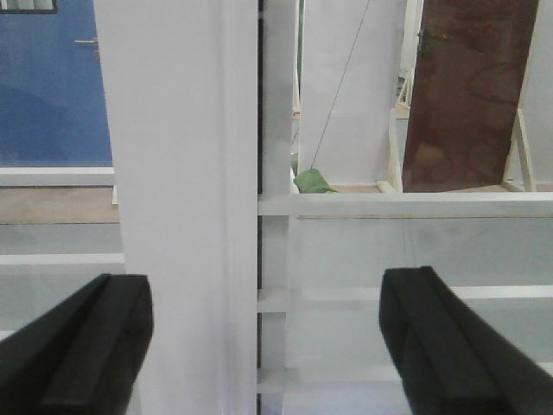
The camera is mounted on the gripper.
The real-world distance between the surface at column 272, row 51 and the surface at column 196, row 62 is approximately 2.1 inches.
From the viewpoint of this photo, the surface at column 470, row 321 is 3.6 inches away.
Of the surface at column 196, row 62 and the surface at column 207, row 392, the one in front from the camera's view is the surface at column 196, row 62.
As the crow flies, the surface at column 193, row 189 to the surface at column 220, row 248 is 1.7 inches.
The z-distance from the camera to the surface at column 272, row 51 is 10.4 inches.
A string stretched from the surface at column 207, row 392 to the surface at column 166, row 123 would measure 7.8 inches.
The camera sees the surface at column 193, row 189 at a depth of 10.3 inches.
